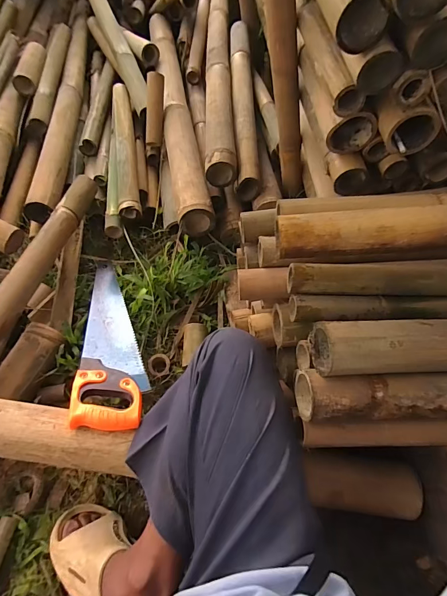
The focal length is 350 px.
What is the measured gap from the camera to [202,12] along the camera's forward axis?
1.400 meters

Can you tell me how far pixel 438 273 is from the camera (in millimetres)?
493

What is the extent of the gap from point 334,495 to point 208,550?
251 mm

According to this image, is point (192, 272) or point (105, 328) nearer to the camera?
point (105, 328)

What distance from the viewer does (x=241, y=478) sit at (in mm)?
436

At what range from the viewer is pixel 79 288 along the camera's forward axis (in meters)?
0.847

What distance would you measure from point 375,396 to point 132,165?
2.698 ft

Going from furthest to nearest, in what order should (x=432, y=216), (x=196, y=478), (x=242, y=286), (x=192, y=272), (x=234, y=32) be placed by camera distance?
(x=234, y=32) > (x=192, y=272) > (x=242, y=286) > (x=196, y=478) > (x=432, y=216)

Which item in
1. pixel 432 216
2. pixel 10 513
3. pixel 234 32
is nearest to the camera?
pixel 432 216

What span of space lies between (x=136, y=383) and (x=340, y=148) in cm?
54.9

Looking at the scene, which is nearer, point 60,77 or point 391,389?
point 391,389

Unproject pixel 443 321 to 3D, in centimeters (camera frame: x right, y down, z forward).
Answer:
(29.2, 3.1, 46.2)

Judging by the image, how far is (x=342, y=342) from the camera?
1.386ft

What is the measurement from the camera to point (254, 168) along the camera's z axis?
0.858 m

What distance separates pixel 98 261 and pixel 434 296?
772mm

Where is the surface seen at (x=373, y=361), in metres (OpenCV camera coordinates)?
(0.185, 0.078, 0.427)

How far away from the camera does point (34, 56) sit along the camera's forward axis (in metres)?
1.082

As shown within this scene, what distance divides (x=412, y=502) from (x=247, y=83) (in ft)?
3.740

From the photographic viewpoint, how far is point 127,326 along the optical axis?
75.2 centimetres

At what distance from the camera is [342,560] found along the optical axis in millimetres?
621

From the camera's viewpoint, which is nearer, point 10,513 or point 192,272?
point 10,513

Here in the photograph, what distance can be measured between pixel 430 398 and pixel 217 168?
0.707 meters

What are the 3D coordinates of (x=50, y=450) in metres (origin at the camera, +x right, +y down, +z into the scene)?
(-0.276, 0.244, 0.555)
